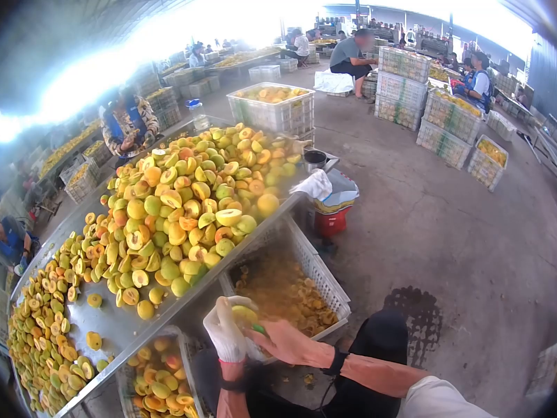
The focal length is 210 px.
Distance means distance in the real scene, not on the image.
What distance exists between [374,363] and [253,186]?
0.695 metres

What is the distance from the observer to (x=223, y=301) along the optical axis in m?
0.322

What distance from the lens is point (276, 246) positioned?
1.129 metres

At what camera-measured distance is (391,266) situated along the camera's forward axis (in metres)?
1.013

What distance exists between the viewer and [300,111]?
128.6cm

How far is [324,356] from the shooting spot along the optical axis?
316 millimetres

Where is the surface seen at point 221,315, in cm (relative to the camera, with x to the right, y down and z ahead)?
(-9.5, 17.6, 31.5)

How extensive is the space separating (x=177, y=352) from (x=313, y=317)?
541 millimetres

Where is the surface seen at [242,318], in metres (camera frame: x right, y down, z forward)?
(-0.065, 0.197, 0.347)

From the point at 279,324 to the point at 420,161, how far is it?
80.17 inches

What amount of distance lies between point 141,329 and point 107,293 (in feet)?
0.778

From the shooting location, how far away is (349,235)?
122.1cm

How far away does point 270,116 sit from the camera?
1164mm

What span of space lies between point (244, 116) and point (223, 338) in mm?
1420

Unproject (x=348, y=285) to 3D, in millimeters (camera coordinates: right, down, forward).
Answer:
(363, 402, 1027)

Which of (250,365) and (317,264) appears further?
(317,264)

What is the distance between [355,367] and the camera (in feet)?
0.922

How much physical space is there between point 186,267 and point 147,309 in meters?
0.210

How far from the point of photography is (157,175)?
677mm
